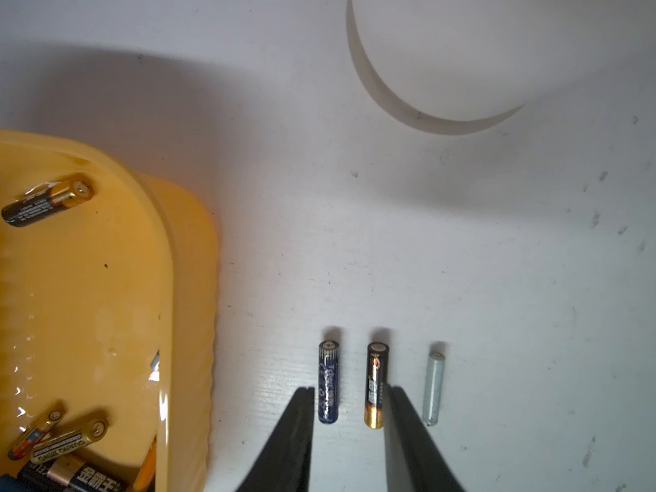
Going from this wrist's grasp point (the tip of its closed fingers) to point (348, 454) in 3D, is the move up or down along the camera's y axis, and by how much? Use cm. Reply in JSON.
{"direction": "down", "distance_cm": 8.6}

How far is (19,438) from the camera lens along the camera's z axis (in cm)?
20.3

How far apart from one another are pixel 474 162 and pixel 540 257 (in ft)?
0.233

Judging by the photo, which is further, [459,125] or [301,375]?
[301,375]

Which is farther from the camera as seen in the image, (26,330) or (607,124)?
(26,330)

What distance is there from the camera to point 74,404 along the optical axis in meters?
0.206

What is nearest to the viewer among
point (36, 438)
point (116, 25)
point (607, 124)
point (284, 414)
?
point (284, 414)

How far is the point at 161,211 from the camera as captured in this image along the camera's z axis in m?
0.118

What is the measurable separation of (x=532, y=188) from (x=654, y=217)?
77mm

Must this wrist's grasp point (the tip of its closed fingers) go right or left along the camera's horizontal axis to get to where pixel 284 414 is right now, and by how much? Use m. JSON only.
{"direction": "left", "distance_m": 0.018}

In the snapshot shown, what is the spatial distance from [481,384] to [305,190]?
0.168 m

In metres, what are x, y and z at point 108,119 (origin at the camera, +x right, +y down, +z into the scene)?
(-0.139, -0.075, 0.184)

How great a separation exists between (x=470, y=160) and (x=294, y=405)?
0.520ft

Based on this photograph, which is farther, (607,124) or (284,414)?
(607,124)

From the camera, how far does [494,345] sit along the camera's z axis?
176mm

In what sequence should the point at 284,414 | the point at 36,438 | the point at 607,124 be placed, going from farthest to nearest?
the point at 36,438 > the point at 607,124 > the point at 284,414

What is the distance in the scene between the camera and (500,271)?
171 mm

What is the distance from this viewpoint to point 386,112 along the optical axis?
167 millimetres

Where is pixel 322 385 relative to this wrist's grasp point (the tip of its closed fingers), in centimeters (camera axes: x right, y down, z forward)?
(-0.9, 3.3, 8.2)

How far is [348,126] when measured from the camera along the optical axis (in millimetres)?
170

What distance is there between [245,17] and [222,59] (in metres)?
0.027

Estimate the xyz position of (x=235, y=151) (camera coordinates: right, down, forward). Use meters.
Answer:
(-0.058, -0.056, 0.178)

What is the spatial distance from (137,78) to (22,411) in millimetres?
228

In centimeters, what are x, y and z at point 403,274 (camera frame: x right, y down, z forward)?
(4.9, 1.7, 17.7)

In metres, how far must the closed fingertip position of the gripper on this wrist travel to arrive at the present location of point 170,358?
0.078

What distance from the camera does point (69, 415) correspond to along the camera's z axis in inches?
8.15

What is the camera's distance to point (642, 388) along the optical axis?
0.170m
